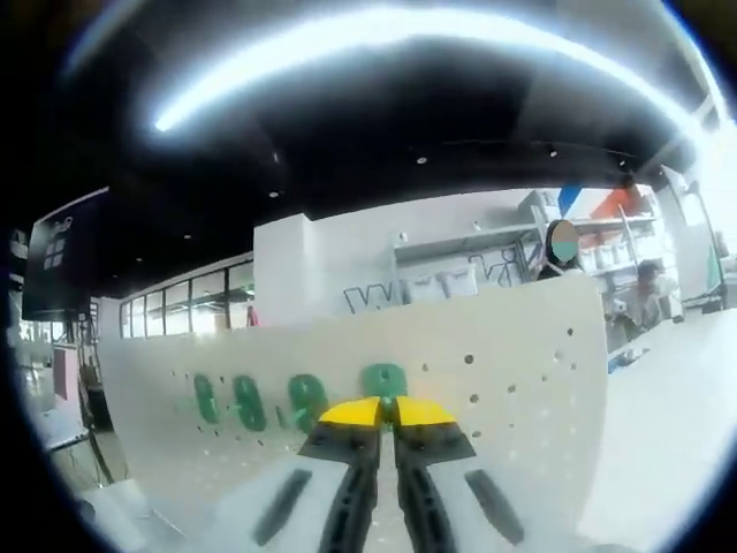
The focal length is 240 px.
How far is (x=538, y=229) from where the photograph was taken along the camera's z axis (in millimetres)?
2001

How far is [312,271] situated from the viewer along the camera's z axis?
269.7 centimetres

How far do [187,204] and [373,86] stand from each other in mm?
2403

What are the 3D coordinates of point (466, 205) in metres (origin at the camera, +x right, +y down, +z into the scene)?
(1.007, -0.934, 2.742)

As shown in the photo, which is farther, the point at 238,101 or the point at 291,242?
the point at 291,242

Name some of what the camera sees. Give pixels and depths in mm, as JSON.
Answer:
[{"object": "white pegboard", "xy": [507, 380], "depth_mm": 127}]

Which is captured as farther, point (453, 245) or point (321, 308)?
point (321, 308)

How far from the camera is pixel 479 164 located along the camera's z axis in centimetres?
233.0

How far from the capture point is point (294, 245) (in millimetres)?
2682

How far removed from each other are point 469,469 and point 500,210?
3.120 metres

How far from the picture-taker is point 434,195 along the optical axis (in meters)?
2.841

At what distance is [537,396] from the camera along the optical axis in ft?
0.400

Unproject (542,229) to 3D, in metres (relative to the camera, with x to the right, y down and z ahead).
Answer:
(1.521, -0.505, 1.940)

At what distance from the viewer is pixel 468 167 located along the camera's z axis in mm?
2390

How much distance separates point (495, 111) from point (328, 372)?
7.888ft

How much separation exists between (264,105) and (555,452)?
2.166 m

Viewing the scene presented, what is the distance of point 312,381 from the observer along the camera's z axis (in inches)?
5.46

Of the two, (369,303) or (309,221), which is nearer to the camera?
(369,303)
